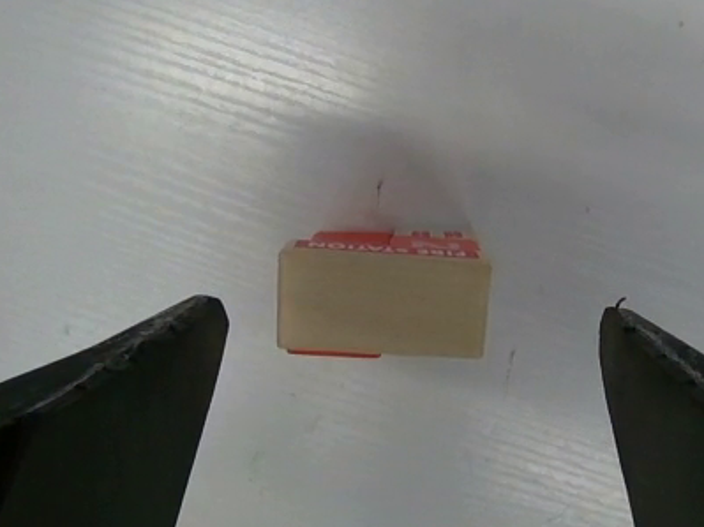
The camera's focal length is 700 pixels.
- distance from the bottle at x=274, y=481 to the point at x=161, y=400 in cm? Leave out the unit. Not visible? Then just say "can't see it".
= can't see it
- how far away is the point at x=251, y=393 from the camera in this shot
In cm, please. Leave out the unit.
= 29
